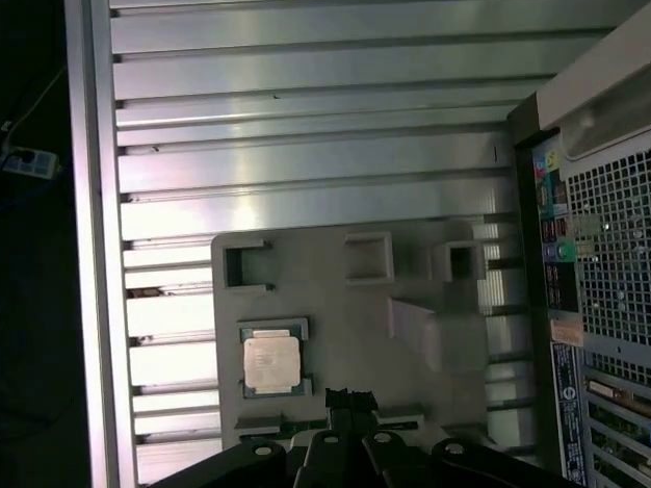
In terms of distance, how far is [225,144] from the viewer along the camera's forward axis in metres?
0.347

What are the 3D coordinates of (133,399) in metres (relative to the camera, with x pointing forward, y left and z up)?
(0.332, 0.157, -0.127)

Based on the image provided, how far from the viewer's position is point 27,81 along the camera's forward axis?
1159 millimetres

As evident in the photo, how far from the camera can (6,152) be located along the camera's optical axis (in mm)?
1108

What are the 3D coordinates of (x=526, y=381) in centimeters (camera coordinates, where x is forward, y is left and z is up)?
(34.3, -17.0, -11.6)

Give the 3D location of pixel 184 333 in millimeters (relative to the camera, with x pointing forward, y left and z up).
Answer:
(336, 116, -74)

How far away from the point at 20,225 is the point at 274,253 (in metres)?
1.119

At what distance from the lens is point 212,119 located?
0.348 m

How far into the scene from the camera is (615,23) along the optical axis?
0.365 metres

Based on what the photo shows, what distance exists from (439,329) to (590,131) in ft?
0.594

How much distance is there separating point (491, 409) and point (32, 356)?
1222mm

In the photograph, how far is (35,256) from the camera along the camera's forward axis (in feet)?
3.667

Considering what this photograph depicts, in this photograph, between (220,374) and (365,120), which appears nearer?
(220,374)

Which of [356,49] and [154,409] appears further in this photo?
[356,49]

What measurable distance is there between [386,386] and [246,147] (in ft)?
0.753

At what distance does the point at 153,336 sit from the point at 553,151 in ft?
1.140

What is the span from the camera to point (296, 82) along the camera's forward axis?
0.352m

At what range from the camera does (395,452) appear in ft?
0.350

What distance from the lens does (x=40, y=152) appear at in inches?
43.93

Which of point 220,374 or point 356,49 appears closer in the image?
point 220,374

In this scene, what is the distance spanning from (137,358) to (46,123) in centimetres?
111.9
